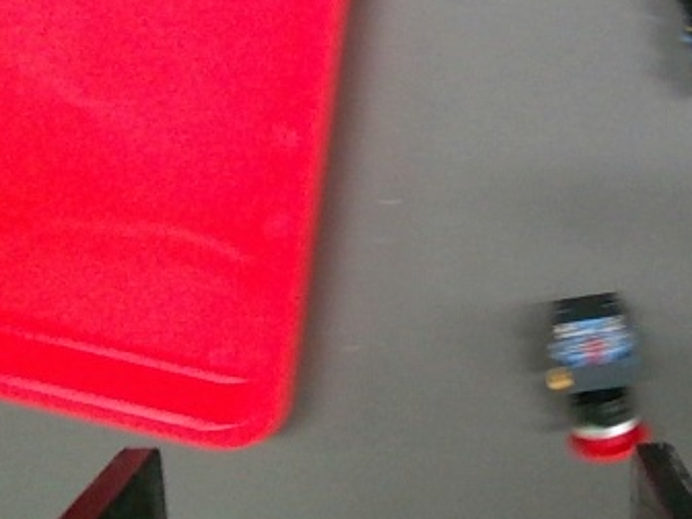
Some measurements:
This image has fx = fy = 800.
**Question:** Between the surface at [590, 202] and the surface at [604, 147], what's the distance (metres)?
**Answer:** 0.029

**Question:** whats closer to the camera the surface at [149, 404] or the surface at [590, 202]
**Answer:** surface at [590, 202]

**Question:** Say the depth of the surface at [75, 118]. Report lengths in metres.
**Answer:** 0.429

